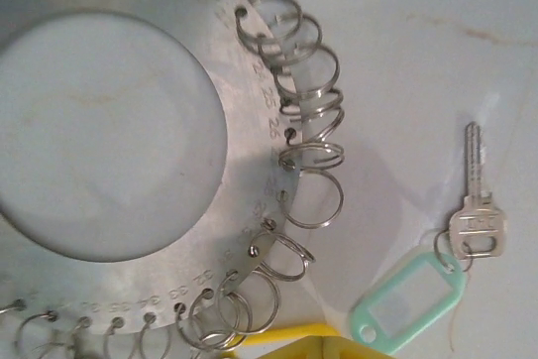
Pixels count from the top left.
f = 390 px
A puck slides from the silver key at pixel x=479, y=226 horizontally toward the left border of the image. Will it go over the image's central vertical line?
yes
If the pale mint plastic tag at pixel x=383, y=325 and the silver key at pixel x=479, y=226 were both pushed leftward across the camera's view, which of the pale mint plastic tag at pixel x=383, y=325 or the silver key at pixel x=479, y=226 would be in the lead?
the pale mint plastic tag
Drag the pale mint plastic tag at pixel x=383, y=325 horizontally toward the nearest side edge of the frame. Which of its sides is at the back, right or left?
left
